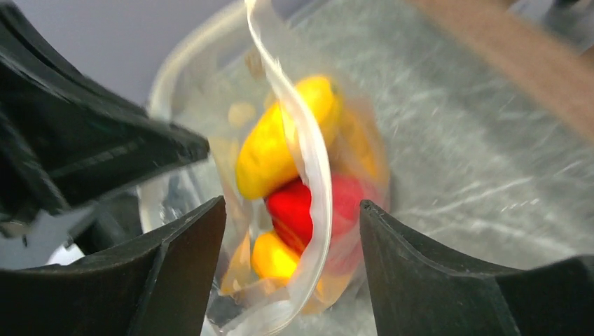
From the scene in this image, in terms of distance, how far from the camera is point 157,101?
0.180m

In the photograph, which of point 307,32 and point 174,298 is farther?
point 307,32

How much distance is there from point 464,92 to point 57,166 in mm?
401

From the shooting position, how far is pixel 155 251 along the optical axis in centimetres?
8.1

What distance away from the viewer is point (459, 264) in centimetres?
7.1

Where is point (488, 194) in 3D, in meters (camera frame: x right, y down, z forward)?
(0.200, 0.031, 0.325)

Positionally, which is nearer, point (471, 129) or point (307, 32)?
point (471, 129)

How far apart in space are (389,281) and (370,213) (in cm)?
3.2

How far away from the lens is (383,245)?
3.97 inches

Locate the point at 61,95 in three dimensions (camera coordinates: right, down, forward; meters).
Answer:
(-0.115, -0.034, 0.143)

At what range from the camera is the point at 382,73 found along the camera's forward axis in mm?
416

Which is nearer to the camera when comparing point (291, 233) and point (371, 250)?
point (371, 250)

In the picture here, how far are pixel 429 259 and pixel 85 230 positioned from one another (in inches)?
12.60

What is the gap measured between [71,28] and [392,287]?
1.633ft

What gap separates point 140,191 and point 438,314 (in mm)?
184

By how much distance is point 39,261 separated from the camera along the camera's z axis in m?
0.488

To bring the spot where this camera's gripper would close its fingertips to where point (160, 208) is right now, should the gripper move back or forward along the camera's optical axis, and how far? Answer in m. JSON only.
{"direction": "forward", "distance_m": 0.051}

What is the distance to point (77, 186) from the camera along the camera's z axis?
163 mm

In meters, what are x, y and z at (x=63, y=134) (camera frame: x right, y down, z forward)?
(-0.121, -0.016, 0.152)

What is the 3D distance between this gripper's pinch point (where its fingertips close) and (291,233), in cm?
8.2

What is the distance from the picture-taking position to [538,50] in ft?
1.140

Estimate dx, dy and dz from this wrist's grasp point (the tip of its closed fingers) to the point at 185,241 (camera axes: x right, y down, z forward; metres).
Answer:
(-0.032, 0.005, -0.052)

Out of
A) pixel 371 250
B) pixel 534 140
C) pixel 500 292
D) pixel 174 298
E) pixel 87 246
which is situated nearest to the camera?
pixel 500 292

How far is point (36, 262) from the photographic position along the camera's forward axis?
0.490 metres

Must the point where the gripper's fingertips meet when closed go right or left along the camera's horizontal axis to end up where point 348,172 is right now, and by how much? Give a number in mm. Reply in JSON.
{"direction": "right", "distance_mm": 40}

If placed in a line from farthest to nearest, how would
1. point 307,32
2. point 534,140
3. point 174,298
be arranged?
point 307,32
point 534,140
point 174,298

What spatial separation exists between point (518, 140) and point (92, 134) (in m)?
0.392
